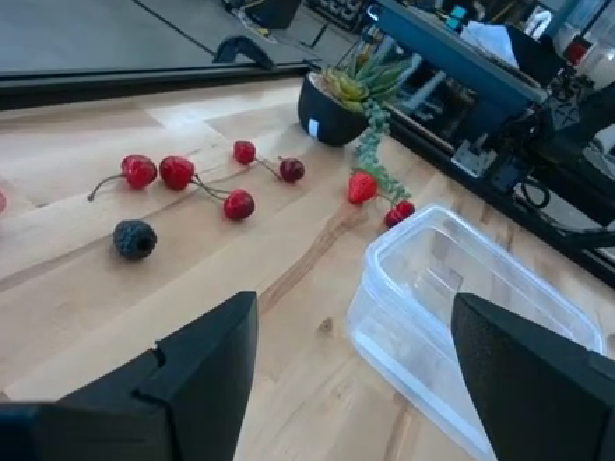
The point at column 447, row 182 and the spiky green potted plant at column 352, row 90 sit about twenty-eight centimetres from each other.
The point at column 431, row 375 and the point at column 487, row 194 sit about fifty-three centimetres from each other.
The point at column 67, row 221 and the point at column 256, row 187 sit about seventeen centimetres from each other.
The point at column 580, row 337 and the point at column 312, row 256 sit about twenty-five centimetres from each other.
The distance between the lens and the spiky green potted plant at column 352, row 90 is fifty-five centimetres.
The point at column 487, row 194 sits seventy-five centimetres from the camera.
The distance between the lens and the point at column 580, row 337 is thirty-nine centimetres.
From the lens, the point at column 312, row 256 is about thirty-seven centimetres away.
